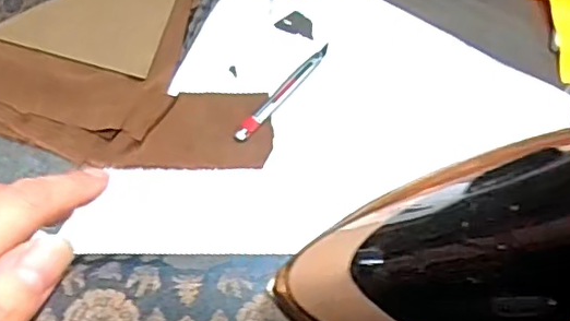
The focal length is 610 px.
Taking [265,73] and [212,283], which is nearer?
[212,283]

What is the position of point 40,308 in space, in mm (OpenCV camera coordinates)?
(-78, 47, 193)

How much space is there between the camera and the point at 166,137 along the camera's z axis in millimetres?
681

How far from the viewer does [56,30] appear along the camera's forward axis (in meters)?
0.679

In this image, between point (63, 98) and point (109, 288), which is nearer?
point (109, 288)

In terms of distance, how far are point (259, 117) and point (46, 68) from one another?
0.780ft

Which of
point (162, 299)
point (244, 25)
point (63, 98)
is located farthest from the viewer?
point (244, 25)

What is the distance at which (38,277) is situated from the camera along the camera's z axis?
0.614ft

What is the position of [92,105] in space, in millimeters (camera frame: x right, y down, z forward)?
(-209, -60, 661)

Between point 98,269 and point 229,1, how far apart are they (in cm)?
58.0

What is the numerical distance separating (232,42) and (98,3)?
0.157 metres

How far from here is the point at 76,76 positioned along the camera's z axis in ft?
2.163

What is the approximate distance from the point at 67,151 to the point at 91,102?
5.9 centimetres

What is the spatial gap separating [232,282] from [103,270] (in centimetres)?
4.3

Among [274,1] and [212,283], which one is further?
[274,1]

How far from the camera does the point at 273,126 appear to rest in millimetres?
695

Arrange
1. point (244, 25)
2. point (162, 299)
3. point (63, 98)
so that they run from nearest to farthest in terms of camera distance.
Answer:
point (162, 299) < point (63, 98) < point (244, 25)

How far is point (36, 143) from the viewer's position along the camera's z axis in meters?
0.661

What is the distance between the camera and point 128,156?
671mm

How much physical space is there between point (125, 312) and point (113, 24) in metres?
0.549

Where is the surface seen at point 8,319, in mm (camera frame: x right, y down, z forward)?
(-82, 47, 180)

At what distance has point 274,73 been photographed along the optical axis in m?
0.722

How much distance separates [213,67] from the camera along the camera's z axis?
714 mm
